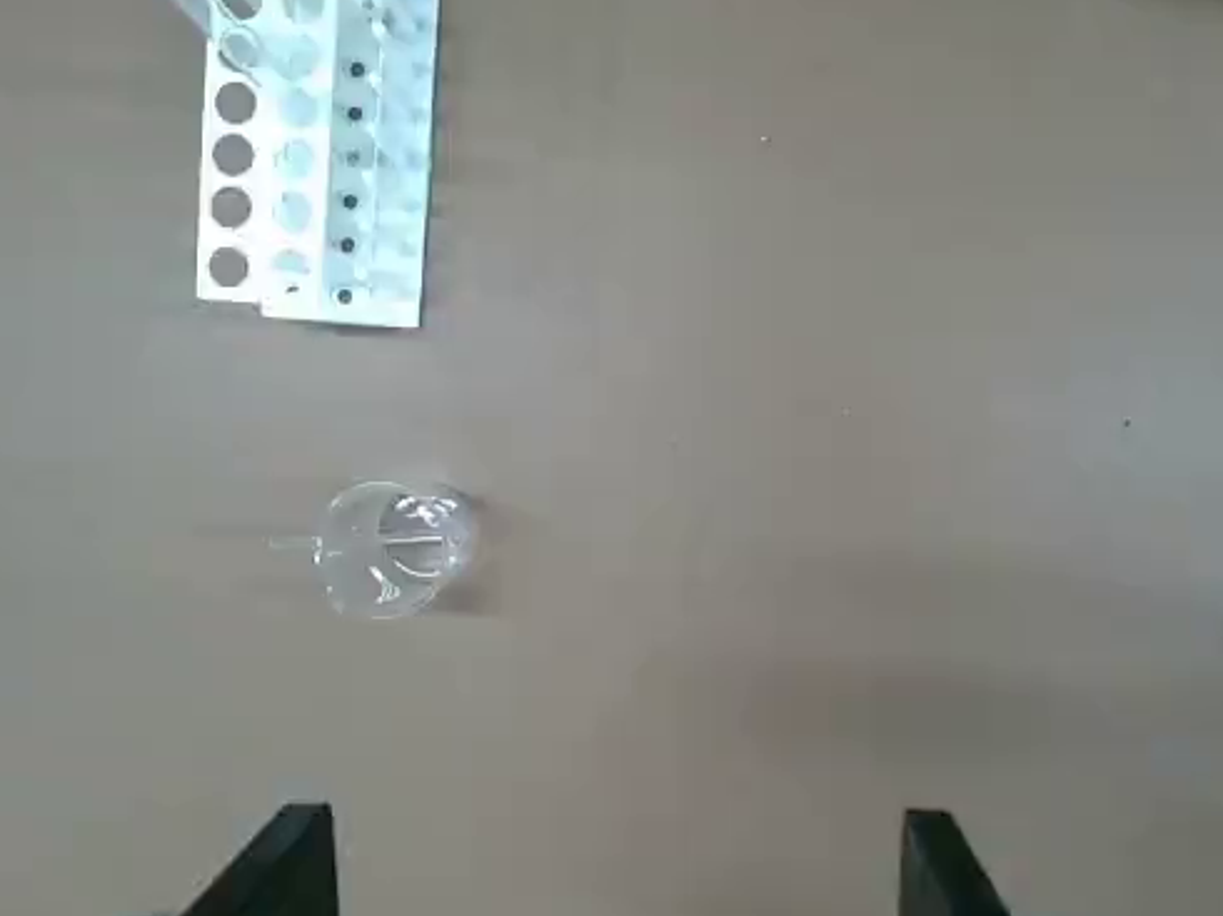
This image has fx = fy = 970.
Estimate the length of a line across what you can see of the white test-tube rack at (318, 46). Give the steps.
Actual size ≈ 14.2 cm
Edges: (203, 112), (433, 112)
Apparent size = 433 − 203 = 230 px
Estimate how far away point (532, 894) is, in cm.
65.3
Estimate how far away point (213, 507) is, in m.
0.634
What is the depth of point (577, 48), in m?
0.617
